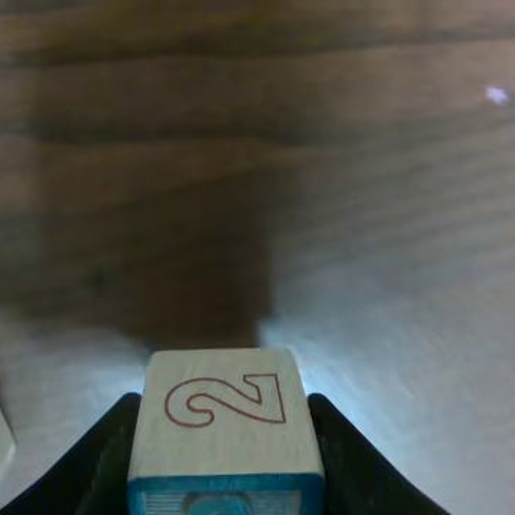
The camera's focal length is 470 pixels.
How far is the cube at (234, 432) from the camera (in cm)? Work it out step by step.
Real size ~ 2.9 cm
Edge pixels: (136, 432), (314, 432)
Apparent size = 314 - 136 = 178 px
Distance = focal length * real size / apparent size = 470 * 2.9 / 178 = 7.7 cm
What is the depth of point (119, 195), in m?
0.11
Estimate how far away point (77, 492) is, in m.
0.06
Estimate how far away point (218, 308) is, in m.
0.11
